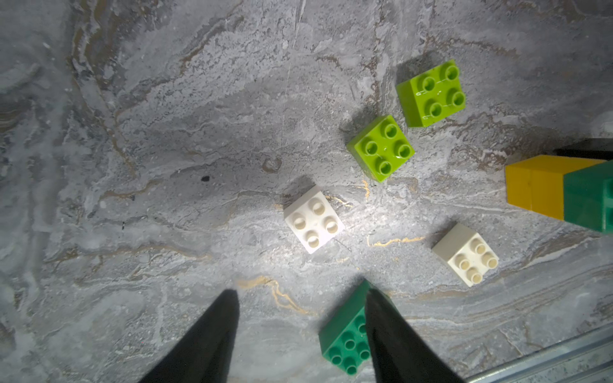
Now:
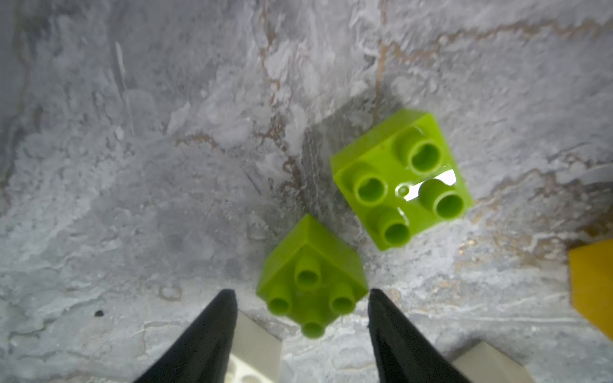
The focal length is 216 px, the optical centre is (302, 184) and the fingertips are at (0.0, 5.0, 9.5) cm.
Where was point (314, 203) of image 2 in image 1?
[382, 111]
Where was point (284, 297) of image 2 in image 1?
[376, 142]
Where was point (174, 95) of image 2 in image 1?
[325, 32]
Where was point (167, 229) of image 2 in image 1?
[289, 113]
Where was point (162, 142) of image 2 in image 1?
[308, 56]
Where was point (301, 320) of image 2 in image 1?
[381, 158]
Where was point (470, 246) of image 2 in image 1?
[455, 153]
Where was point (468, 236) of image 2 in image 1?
[454, 146]
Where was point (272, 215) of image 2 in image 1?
[357, 115]
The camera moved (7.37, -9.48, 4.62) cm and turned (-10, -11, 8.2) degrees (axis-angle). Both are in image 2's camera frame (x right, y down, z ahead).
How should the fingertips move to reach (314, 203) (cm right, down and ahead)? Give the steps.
Same point in image 1: (382, 111)
Lens distortion: small
Corrected for the turn = (382, 111) rotated by (10, 11, -8.2) degrees = (427, 39)
Parallax in y = 39 − 203 = -164 px
Pixels from centre = 39 − 184 = -145 px
Depth = (focal length × move down − pixels from centre × move ahead) / parallax = (216 × (-9.48) − (-145) × 4.62) / (-164) = (-2047.68 − (-669.9)) / (-164) = -1377.78 / (-164) = 8.4 cm
Right of the camera = (x − centre x) × depth / focal length = (314 − 302) × 8.4 / 216 = 0.5 cm
Down from the camera = (y − centre y) × depth / focal length = (203 − 184) × 8.4 / 216 = 0.7 cm
From the fingertips = (right, down, depth) − fingertips = (0.5, 0.7, 8.4) − (0.0, 5.0, 9.5) = (0.5, -4.3, -1.1) cm
Is that point where the fingertips would close? no
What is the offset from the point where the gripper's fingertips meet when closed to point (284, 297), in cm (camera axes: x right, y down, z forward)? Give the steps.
Same point in image 1: (376, 142)
Lens distortion: small
Corrected for the turn = (376, 142) rotated by (10, 11, -8.2) degrees = (421, 80)
Parallax in y = 80 − 297 = -217 px
Pixels from centre = 80 − 184 = -104 px
Depth = (focal length × move down − pixels from centre × move ahead) / parallax = (216 × (-9.48) − (-104) × 4.62) / (-217) = (-2047.68 − (-480.48)) / (-217) = -1567.2 / (-217) = 7.2 cm
Right of the camera ≈ -0.6 cm
Down from the camera ≈ 3.6 cm
From the fingertips = (right, down, depth) − fingertips = (-0.6, 3.6, 7.2) − (0.0, 5.0, 9.5) = (-0.6, -1.4, -2.3) cm
Is that point where the fingertips would close? no
